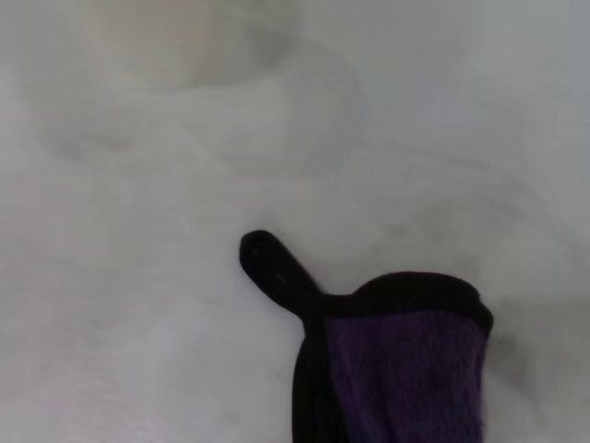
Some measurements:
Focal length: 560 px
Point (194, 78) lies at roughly 24.6 centimetres from the camera.
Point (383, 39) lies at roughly 25.2 centimetres from the camera.
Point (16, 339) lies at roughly 21.3 centimetres from the camera.
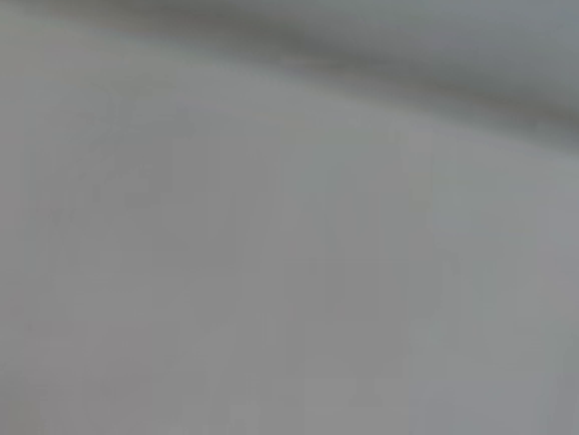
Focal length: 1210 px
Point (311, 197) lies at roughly 36.9 centimetres from the camera.
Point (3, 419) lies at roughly 33.1 centimetres from the camera.
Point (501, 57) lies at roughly 39.4 centimetres from the camera.
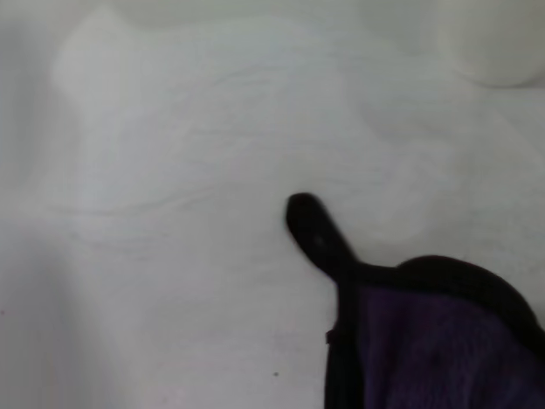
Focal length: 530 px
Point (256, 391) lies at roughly 20.6 centimetres from the camera.
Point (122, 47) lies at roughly 25.7 centimetres from the camera.
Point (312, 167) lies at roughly 22.8 centimetres from the camera.
